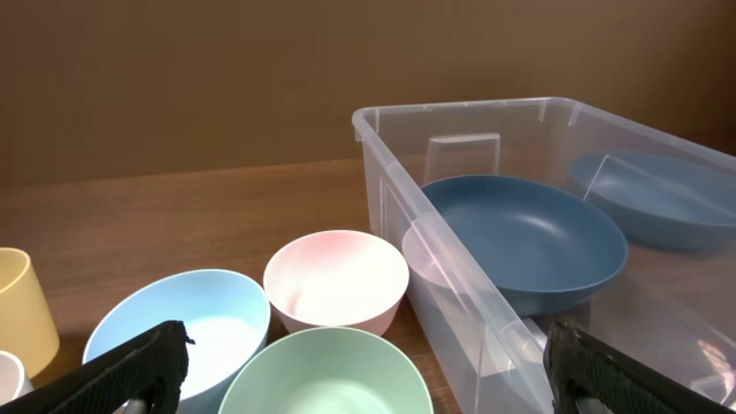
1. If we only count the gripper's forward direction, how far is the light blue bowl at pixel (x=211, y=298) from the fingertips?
About 0.177 meters along the axis.
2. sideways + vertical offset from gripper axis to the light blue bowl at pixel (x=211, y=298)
Go 0.133 meters to the left and 0.134 meters down.
